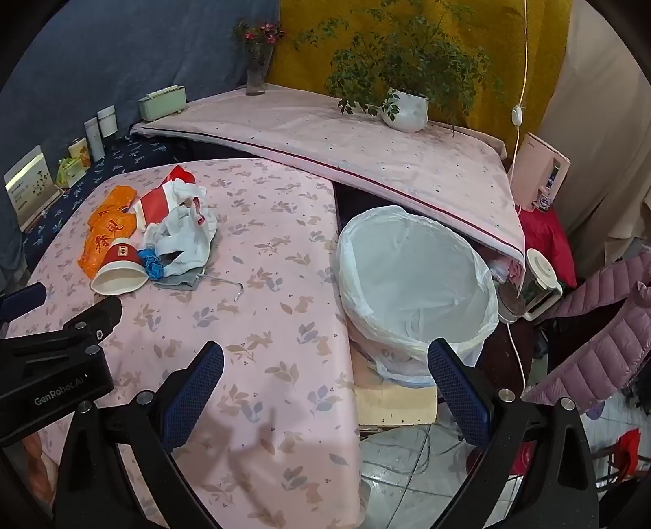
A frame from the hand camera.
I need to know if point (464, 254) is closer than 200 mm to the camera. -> no
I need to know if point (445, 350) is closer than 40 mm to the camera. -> no
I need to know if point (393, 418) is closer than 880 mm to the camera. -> yes
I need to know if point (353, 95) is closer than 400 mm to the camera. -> no
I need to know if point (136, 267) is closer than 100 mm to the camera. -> no
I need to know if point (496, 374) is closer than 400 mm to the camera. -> no
